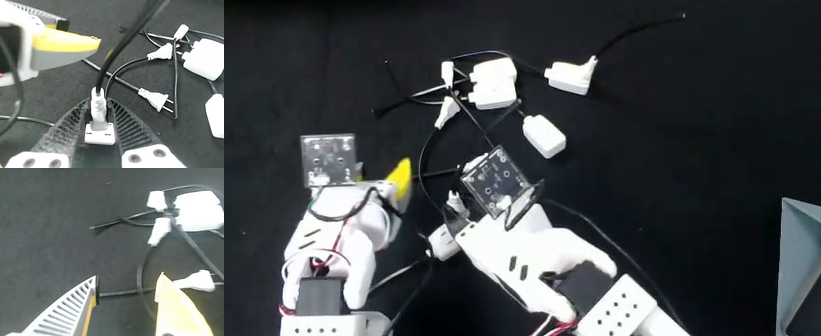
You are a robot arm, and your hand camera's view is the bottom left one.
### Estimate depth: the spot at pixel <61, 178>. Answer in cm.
31.2 cm

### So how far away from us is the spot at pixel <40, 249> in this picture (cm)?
24.2 cm

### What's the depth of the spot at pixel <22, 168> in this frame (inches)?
12.7 in

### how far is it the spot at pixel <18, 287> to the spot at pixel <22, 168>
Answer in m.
0.224 m

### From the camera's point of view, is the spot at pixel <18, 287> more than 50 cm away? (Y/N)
N

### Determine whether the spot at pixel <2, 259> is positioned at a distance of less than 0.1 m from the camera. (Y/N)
N

